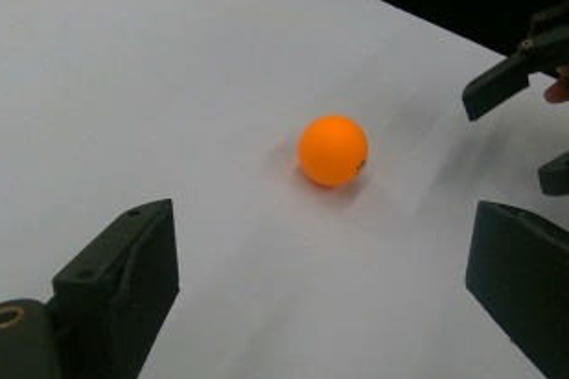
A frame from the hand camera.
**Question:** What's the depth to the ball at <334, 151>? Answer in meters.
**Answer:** roughly 0.21 meters

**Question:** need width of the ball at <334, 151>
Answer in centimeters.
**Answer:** roughly 4 centimeters

